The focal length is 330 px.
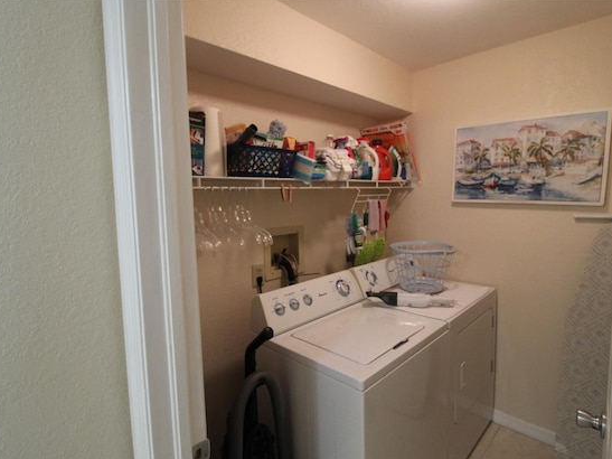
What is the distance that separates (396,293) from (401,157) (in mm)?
1006

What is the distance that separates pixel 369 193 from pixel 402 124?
51 centimetres

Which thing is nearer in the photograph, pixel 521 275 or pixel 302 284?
pixel 302 284

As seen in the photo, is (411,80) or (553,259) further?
(411,80)

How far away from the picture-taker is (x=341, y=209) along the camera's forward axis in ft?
7.31

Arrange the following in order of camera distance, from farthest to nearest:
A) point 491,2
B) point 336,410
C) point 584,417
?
point 491,2
point 336,410
point 584,417

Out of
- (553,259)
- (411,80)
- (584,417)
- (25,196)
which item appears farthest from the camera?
(411,80)

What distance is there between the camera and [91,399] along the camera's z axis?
25.1 inches

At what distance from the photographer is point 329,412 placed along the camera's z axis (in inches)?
46.6

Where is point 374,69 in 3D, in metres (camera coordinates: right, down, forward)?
(0.41, -0.95, 1.99)

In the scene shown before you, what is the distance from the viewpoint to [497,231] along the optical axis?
6.70ft

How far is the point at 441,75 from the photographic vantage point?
7.17 ft

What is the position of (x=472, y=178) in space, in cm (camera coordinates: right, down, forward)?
(107, -33, 209)

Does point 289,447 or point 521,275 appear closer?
point 289,447

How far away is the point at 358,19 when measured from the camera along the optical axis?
5.32 ft

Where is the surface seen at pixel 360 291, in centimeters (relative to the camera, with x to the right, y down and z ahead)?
(31, 35, 186)

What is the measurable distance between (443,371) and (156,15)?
163 centimetres

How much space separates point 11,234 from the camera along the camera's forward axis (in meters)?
0.55

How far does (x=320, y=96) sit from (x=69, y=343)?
67.2 inches

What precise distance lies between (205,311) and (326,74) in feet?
4.30

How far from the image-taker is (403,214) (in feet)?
8.11

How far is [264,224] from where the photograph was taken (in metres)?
1.81

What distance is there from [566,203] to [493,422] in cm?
148
